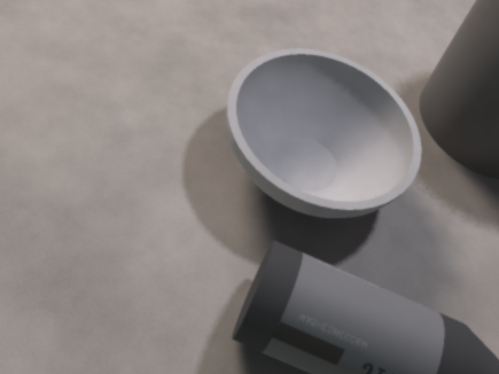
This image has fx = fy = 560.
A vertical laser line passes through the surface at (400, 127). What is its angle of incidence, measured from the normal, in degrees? 78°.
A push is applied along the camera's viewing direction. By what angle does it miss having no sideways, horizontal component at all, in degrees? 35°.
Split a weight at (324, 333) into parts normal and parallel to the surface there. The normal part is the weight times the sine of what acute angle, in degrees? 51°.
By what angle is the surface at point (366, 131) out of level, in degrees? 47°.
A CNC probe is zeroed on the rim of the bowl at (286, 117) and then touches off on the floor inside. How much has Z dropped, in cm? 4.3 cm.
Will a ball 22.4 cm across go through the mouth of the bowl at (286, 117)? No.
